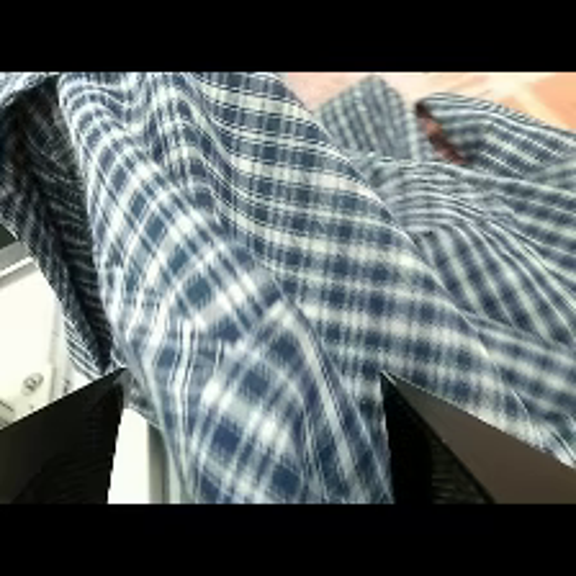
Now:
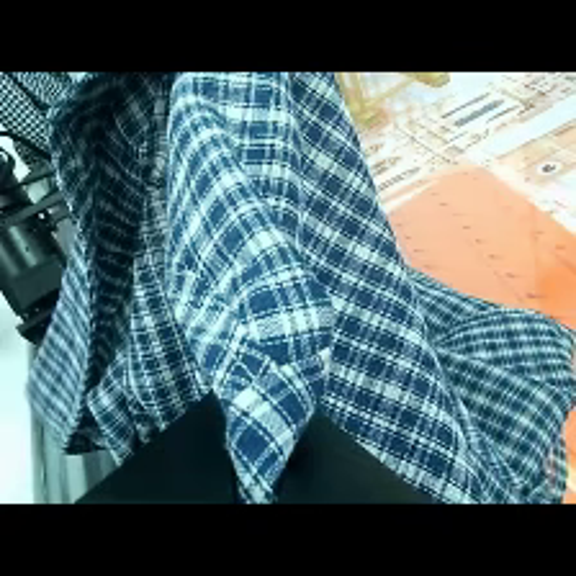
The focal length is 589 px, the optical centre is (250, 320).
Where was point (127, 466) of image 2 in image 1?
on the gripper
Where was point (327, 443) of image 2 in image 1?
on the gripper
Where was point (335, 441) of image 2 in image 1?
on the gripper
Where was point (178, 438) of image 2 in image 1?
on the gripper
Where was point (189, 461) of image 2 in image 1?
on the gripper
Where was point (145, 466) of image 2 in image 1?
on the gripper
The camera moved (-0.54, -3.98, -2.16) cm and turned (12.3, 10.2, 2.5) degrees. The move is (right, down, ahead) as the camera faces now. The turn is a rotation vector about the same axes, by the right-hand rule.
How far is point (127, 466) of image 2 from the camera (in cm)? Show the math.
Same point in image 1: it moves with the camera, so can't triangulate
Estimated depth ≈ 10.1 cm
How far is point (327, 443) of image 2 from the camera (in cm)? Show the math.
Same point in image 1: it moves with the camera, so can't triangulate
Estimated depth ≈ 10.5 cm
